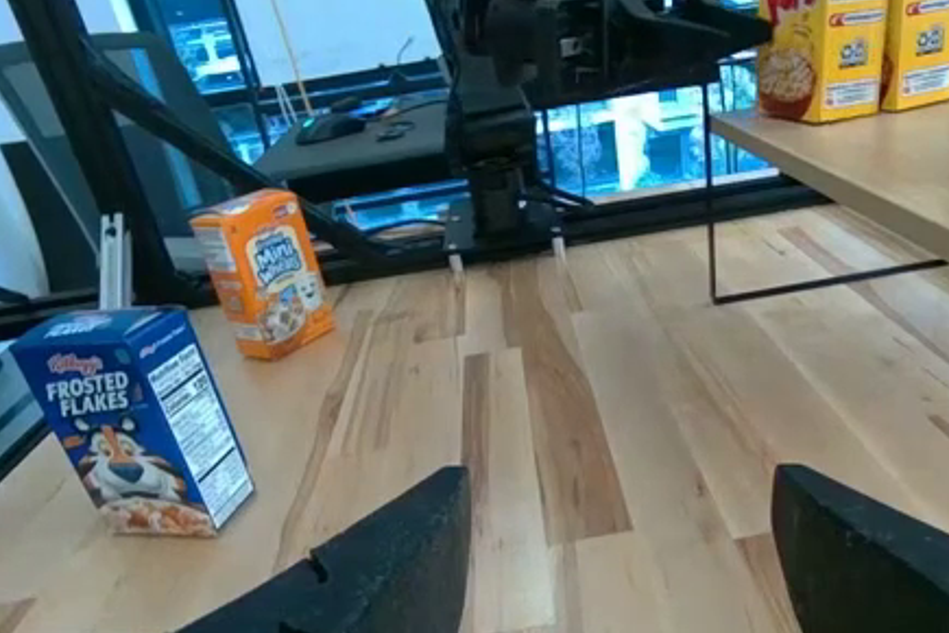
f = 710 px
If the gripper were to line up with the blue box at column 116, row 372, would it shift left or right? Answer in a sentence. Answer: Relative to my fingers, the blue box at column 116, row 372 is on my left.
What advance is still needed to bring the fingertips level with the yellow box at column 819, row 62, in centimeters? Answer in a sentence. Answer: Looking down the gripper's axis, the fingertips are behind the yellow box at column 819, row 62 by 34.5 centimeters.
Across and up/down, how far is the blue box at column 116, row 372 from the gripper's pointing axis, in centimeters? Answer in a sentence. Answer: To line the gripper up with the blue box at column 116, row 372 in its own frame, it should move 23.0 centimeters left and 6.6 centimeters down.
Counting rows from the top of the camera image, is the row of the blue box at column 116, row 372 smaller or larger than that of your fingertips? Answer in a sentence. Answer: The row number is smaller for the blue box at column 116, row 372.
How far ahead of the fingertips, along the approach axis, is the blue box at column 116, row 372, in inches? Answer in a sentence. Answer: Ignoring sideways offset, the blue box at column 116, row 372 is ahead of the fingertips along the gripper's pointing direction by 8.9 inches.
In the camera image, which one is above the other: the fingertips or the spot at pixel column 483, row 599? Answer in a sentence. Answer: The fingertips appear above the spot at pixel column 483, row 599 in the camera image.
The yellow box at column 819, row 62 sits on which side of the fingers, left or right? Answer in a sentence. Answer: For alignment with the yellow box at column 819, row 62, the direction of travel is right.
